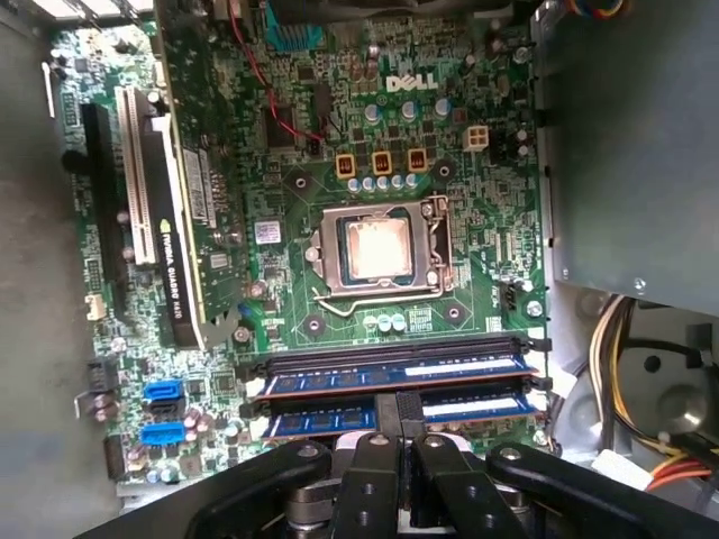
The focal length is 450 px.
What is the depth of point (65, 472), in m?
0.211
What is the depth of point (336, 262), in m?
0.231
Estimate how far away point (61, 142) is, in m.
0.226
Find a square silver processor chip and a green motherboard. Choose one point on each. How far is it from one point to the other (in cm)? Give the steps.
Square silver processor chip: at (378, 240), depth ≈ 22.9 cm
Green motherboard: at (416, 168), depth ≈ 22.6 cm
Gap in the image plane ≈ 4.1 cm
Depth gap = 22.9 - 22.6 = 0.3 cm
Distance = √(gap in the image plane² + depth gap²) = √(4.1² + 0.3²) = 4.1 cm
